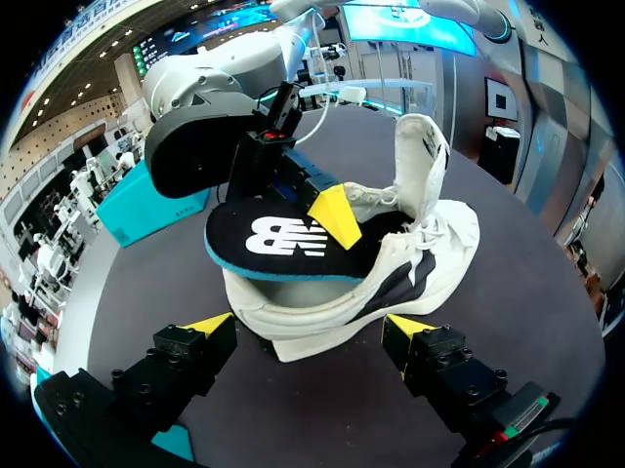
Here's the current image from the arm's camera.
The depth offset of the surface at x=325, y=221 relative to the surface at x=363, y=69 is -3328 mm.
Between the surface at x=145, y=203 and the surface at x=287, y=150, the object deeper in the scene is the surface at x=145, y=203.
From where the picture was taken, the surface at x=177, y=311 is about 241 mm away.
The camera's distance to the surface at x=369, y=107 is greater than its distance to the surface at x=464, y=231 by 3487 mm.
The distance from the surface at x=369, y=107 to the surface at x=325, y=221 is 4679 mm.
